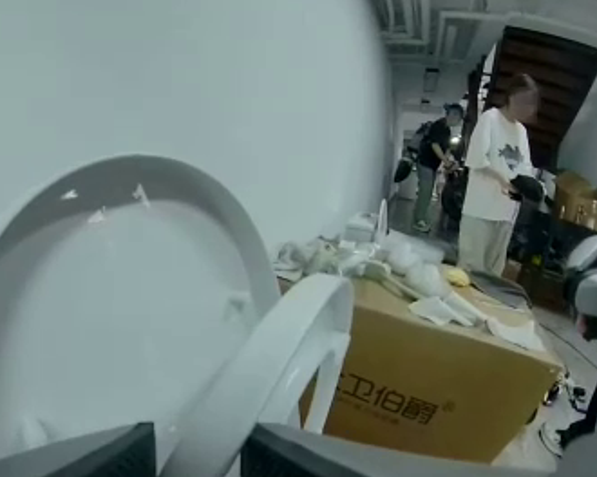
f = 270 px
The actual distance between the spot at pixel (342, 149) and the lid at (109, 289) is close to 144 cm.
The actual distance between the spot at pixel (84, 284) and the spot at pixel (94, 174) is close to 8 cm.
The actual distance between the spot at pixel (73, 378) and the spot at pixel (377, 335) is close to 66 cm.
